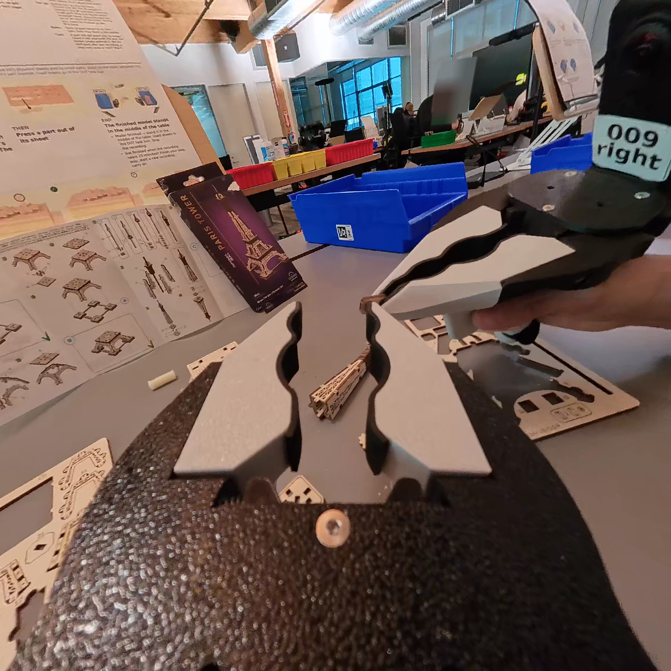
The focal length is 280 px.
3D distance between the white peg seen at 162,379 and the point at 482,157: 379 cm.
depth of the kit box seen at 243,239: 40 cm.
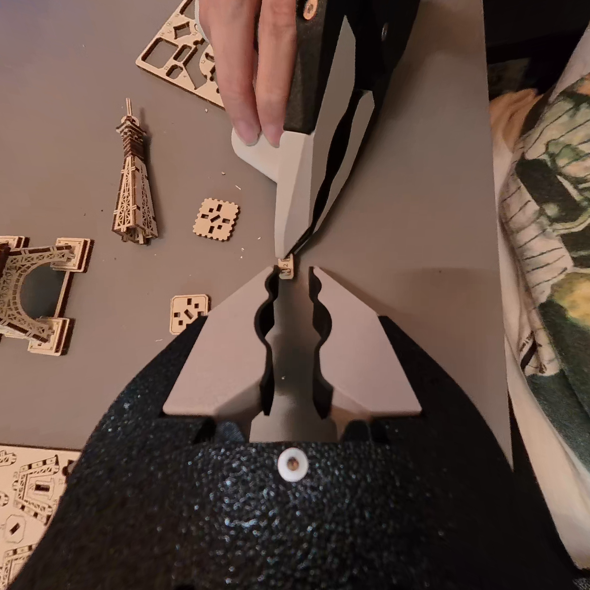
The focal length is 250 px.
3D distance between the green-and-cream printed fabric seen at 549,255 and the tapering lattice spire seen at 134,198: 25 cm.
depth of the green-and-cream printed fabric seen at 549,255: 14 cm.
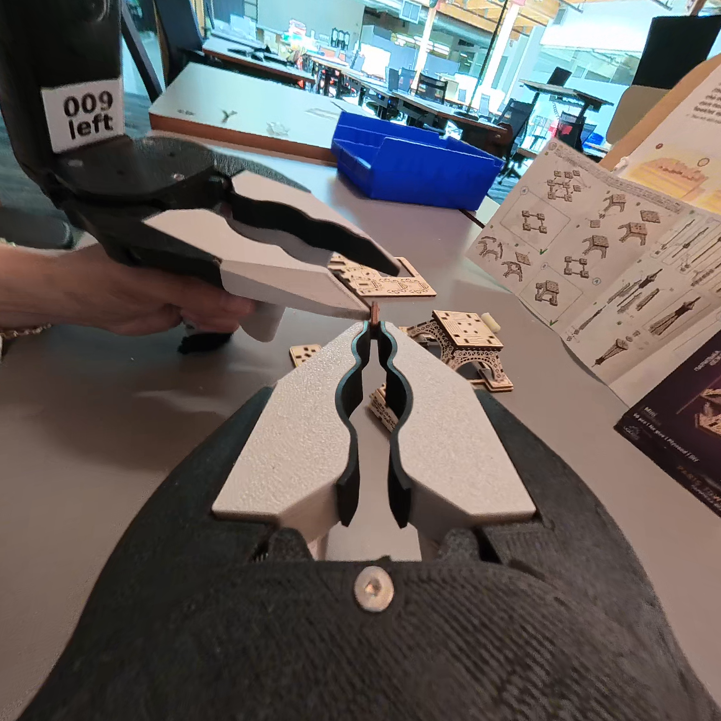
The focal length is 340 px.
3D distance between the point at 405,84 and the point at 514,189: 547 cm.
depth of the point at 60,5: 12 cm.
